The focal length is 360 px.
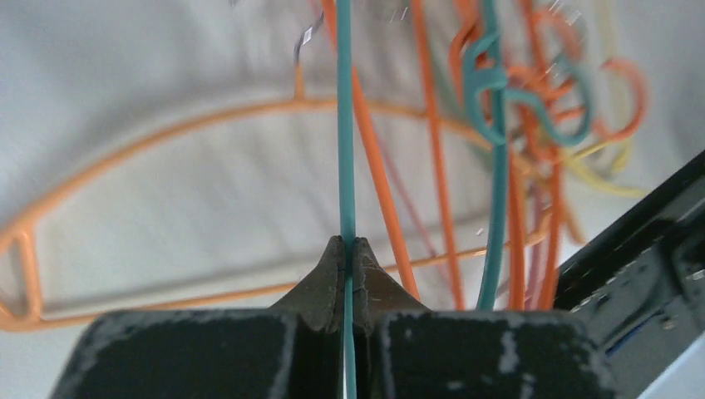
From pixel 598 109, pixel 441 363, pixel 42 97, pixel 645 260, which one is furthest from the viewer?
pixel 645 260

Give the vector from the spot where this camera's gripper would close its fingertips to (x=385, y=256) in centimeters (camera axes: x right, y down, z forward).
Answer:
(2.4, 2.2, 11.1)

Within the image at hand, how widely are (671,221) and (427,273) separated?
26.5 centimetres

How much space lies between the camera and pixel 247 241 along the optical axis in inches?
9.11

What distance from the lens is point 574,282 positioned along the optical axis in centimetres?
32.7

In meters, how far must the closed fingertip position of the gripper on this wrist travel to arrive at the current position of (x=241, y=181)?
0.11

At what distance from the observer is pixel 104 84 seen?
0.20 m

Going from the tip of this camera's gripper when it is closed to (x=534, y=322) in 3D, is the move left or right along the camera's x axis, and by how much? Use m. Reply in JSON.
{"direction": "right", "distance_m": 0.018}

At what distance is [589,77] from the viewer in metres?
0.30

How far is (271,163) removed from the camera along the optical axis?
23.3 cm

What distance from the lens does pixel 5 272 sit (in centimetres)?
19.4

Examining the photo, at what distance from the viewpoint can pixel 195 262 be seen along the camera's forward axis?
22.3 cm

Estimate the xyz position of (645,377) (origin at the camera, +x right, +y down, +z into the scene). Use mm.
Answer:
(278, 169, 338)

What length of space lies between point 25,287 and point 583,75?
1.364 feet

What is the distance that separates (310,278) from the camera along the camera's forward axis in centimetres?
9.9

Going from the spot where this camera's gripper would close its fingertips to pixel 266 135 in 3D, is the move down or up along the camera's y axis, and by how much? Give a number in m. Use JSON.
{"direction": "up", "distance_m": 0.060}

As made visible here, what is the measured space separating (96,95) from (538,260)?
0.32 metres

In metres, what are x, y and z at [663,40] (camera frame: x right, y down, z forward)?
(0.281, -0.146, 0.323)

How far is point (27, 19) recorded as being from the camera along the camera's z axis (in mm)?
191

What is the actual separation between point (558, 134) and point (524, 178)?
1.48 inches

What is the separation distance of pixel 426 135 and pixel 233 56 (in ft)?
0.46

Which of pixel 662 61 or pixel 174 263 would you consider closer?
pixel 174 263

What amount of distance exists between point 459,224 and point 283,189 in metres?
0.14

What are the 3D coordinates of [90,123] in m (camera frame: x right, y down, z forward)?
(-0.151, -0.044, 0.202)

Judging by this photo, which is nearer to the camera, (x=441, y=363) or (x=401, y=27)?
(x=441, y=363)

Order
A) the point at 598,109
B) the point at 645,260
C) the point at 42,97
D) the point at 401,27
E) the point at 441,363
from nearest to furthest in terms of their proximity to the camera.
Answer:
the point at 441,363
the point at 42,97
the point at 401,27
the point at 598,109
the point at 645,260

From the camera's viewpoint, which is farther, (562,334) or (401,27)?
(401,27)
